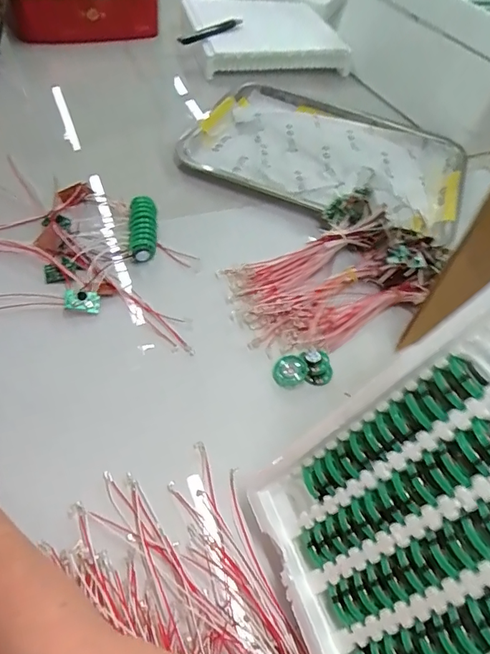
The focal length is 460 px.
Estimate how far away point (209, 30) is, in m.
0.718
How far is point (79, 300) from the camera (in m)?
0.416
